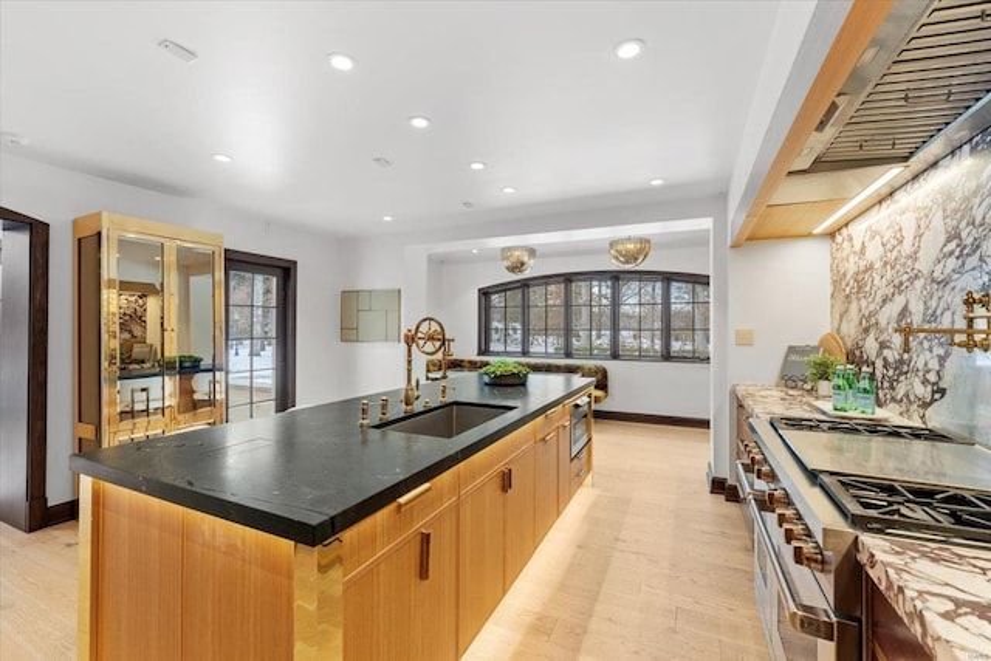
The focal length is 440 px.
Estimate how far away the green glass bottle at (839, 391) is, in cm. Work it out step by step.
Opposite edges: (840, 364), (840, 411)
Physical span ≈ 23.2 cm
Span in the image = 411 - 364 = 47 px
Distance from the camera = focal length · physical span / span in the image = 440 · 23.2 / 47 = 217.2 cm
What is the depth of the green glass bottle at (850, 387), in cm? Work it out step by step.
Opposite edges: (849, 364), (852, 411)
Physical span ≈ 22.8 cm
Span in the image = √((852 - 849)² + (411 - 364)²) = 47 px
Distance from the camera = focal length · physical span / span in the image = 440 · 22.8 / 47 = 213.4 cm
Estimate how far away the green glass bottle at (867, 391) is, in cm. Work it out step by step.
Opposite edges: (866, 368), (866, 414)
Physical span ≈ 21.7 cm
Span in the image = 414 - 368 = 46 px
Distance from the camera = focal length · physical span / span in the image = 440 · 21.7 / 46 = 207.6 cm
